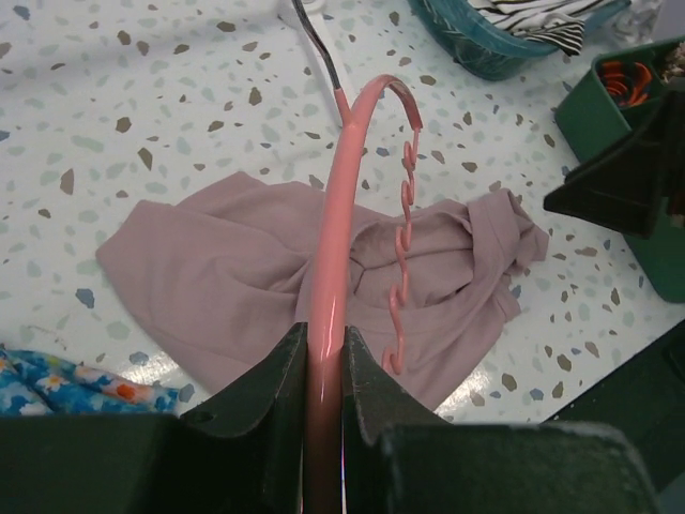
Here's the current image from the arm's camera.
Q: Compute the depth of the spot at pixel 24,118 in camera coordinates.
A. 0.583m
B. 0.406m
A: B
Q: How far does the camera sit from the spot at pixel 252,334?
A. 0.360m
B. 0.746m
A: A
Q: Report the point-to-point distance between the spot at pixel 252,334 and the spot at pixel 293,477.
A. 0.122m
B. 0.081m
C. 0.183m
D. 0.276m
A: D
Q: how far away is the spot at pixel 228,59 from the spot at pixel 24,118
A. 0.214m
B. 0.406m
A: A
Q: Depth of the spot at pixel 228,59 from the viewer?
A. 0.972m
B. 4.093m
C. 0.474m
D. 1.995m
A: C
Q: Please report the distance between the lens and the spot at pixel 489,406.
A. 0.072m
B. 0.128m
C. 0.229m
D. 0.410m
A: D
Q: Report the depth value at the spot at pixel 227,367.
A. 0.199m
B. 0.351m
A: B
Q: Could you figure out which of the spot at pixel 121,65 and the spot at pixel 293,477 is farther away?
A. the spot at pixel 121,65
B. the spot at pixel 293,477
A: A
